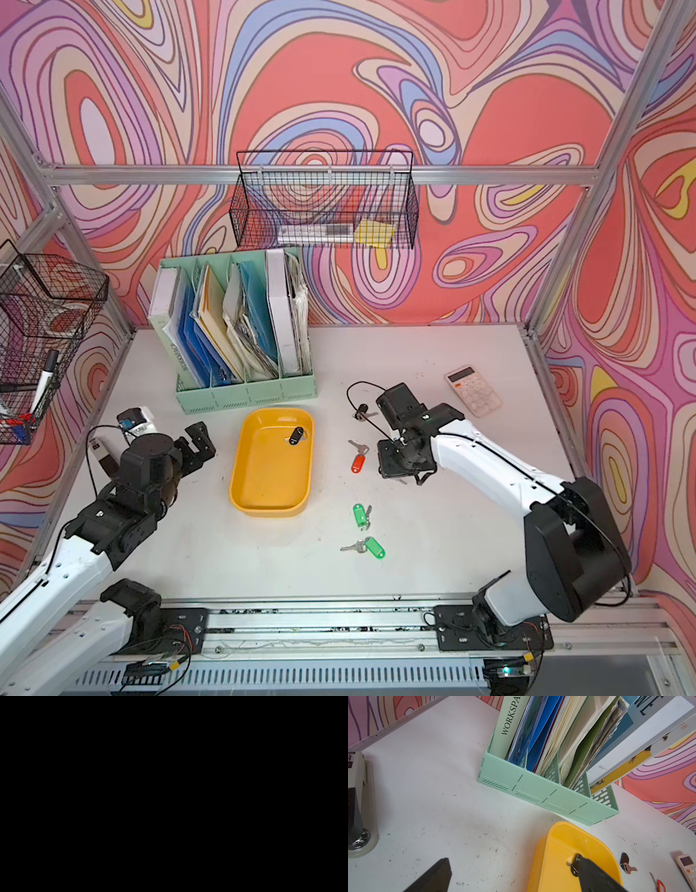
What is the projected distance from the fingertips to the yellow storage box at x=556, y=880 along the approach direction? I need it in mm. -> 103 mm
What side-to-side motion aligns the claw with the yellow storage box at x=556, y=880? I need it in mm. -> 84 mm to the right
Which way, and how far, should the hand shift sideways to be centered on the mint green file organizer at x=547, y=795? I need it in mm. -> 78 mm to the right
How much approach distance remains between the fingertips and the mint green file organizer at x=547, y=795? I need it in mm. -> 208 mm
